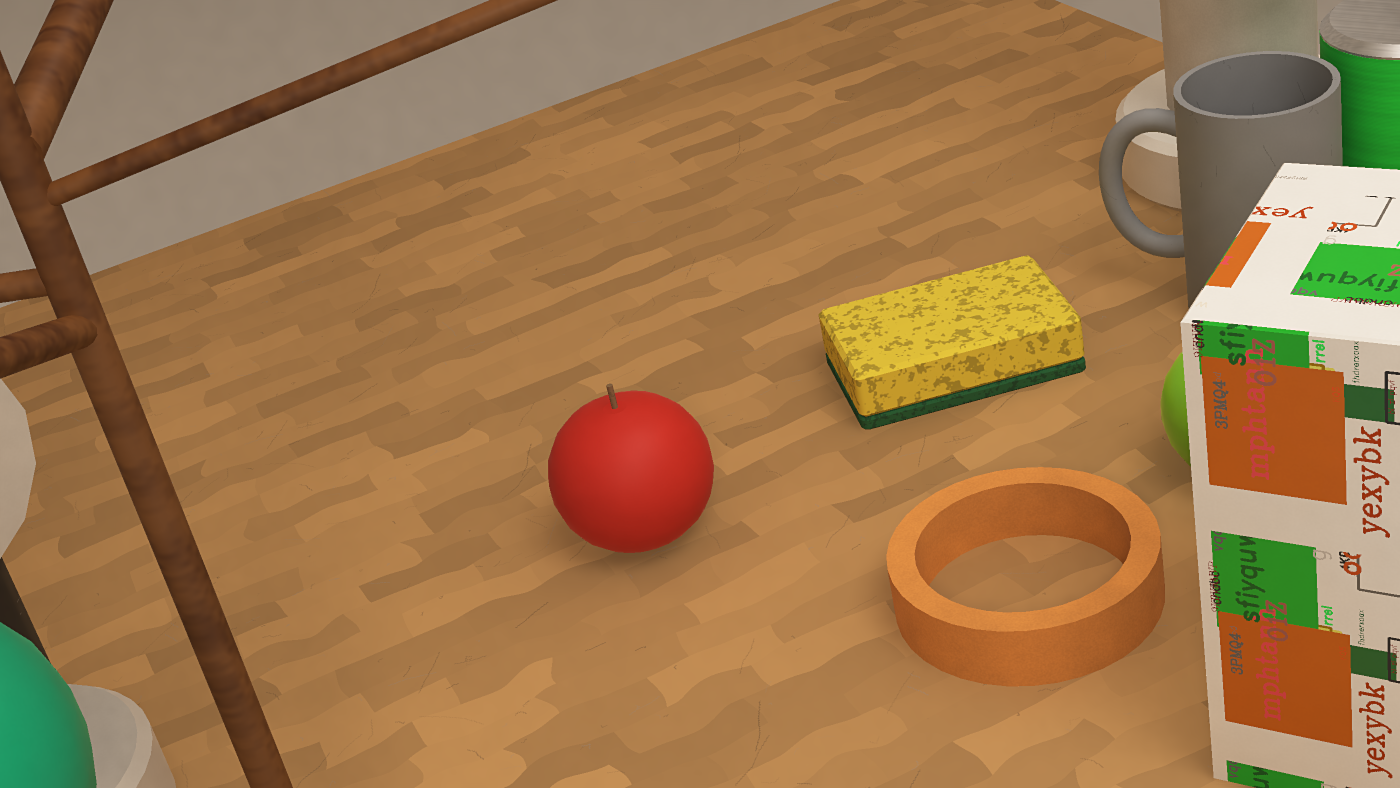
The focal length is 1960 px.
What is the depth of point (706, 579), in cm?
75.2
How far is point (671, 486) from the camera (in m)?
0.74
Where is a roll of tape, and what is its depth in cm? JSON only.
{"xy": [1037, 634], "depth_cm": 65.3}
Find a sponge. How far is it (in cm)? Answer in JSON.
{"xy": [951, 341], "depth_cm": 81.4}
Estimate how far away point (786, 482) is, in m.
0.80
